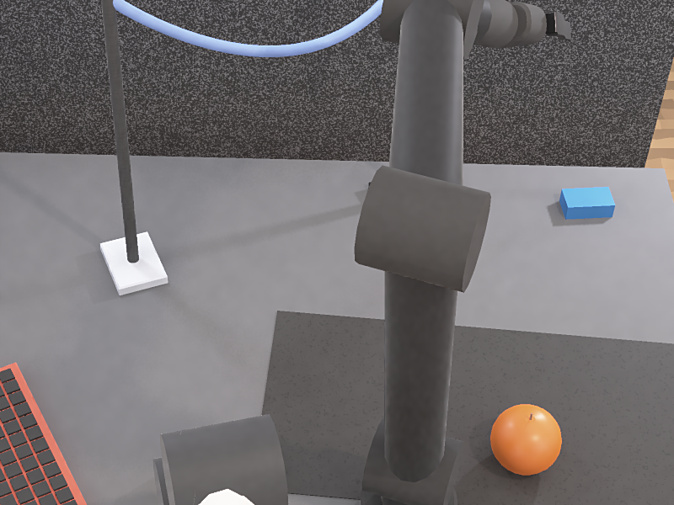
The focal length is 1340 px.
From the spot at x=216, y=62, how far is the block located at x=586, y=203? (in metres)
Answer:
The direct distance between the spot at x=216, y=62 and the block located at x=586, y=203 works out to 0.56 metres.
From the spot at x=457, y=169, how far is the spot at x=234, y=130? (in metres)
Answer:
The direct distance between the spot at x=457, y=169 and the spot at x=234, y=130 works out to 0.95 metres.
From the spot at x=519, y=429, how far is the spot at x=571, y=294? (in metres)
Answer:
The direct distance between the spot at x=519, y=429 and the spot at x=571, y=294 works out to 0.30 metres.
